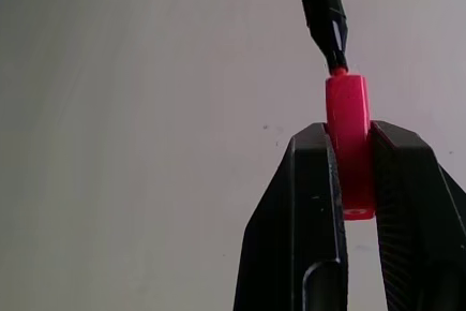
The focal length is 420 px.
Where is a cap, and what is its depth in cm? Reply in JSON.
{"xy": [348, 133], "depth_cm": 9.6}
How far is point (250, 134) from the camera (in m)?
0.21
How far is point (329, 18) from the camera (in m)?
0.10
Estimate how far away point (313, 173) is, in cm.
7.3
